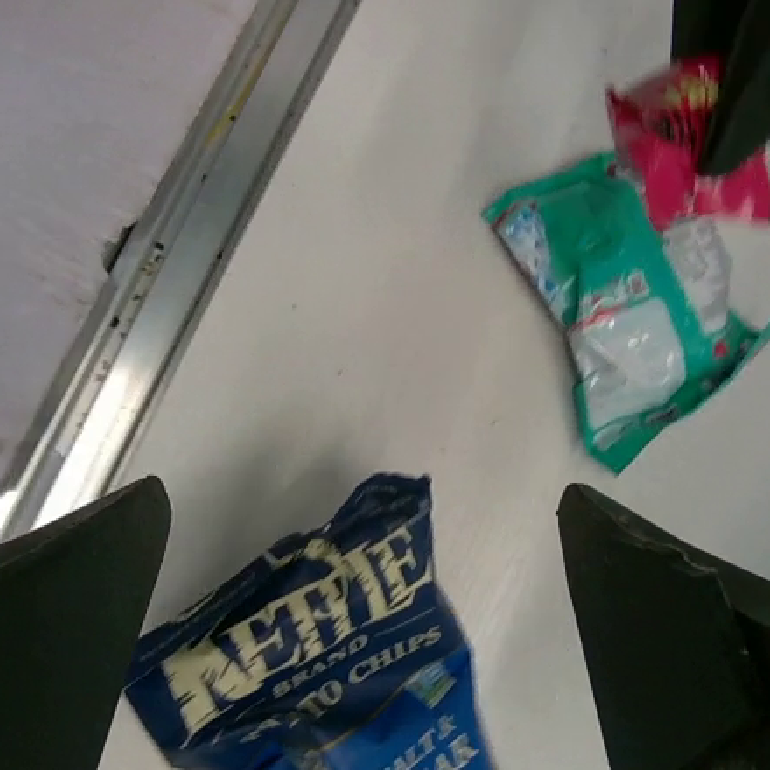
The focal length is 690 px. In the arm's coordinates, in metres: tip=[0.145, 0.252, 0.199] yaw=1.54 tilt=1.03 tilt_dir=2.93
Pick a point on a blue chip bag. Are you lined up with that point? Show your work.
Blue chip bag: at (340, 693)
Spot straight below the gripper: (267, 501)
Error right in the image: about 0.026 m
Error up in the image: about -0.078 m
Image right, in the arm's axes = (cos(yaw), sin(yaw)) = (cos(1.54), sin(1.54)) = (0.031, 1.000)
Image up, in the arm's axes = (-sin(yaw), cos(yaw)) = (-1.000, 0.031)
Move = error right * image right + error up * image up = 0.026 * (0.031, 1.000) + (-0.078) * (-1.000, 0.031) = (0.079, 0.024) m
Target = tip + move = (0.145, 0.252) + (0.079, 0.024) = (0.224, 0.276) m
Length of the move = sqrt(0.079^2 + 0.024^2) = 0.083 m
Lined up (within 0.02 m)? 0.083 >= 0.02, so no
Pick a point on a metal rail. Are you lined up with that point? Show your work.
Metal rail: at (165, 273)
Spot straight below the gripper: (267, 501)
Error right in the image: about -0.051 m
Error up in the image: about 0.103 m
Image right, in the arm's axes = (cos(yaw), sin(yaw)) = (cos(1.54), sin(1.54)) = (0.031, 1.000)
Image up, in the arm's axes = (-sin(yaw), cos(yaw)) = (-1.000, 0.031)
Move = error right * image right + error up * image up = -0.051 * (0.031, 1.000) + 0.103 * (-1.000, 0.031) = (-0.105, -0.048) m
Target = tip + move = (0.145, 0.252) + (-0.105, -0.048) = (0.040, 0.204) m
Length of the move = sqrt((-0.105)^2 + (-0.048)^2) = 0.115 m
Lined up (within 0.02 m)? 0.115 >= 0.02, so no
